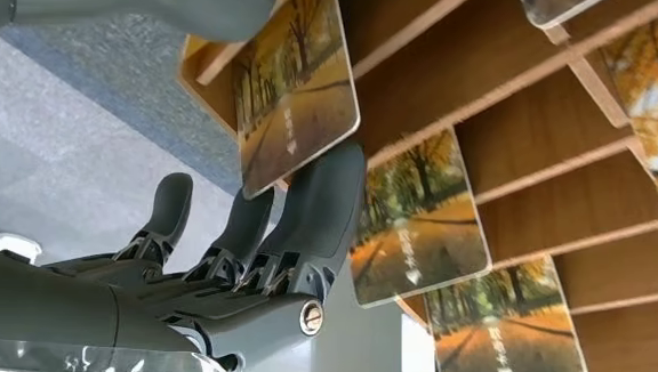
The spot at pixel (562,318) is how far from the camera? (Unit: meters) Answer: About 0.175 m.
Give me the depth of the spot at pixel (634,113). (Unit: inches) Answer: About 5.0 in.
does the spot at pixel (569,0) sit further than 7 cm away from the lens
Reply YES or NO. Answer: YES.
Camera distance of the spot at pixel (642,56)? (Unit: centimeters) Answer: About 12.8 cm.
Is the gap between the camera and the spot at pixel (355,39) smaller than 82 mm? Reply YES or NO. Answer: NO.
